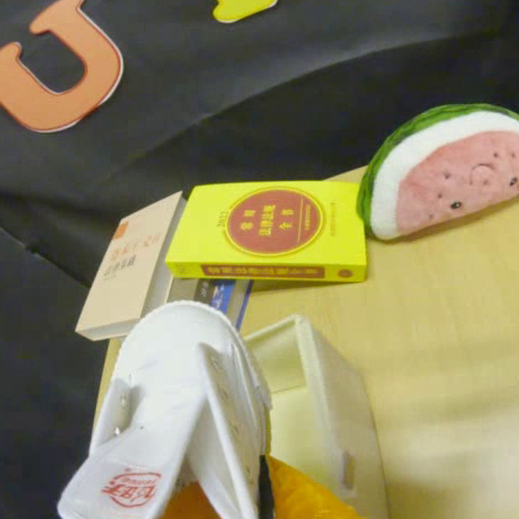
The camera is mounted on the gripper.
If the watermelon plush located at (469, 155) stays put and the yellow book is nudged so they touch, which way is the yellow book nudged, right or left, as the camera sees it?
Right
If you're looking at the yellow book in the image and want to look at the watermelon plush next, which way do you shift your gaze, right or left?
Right
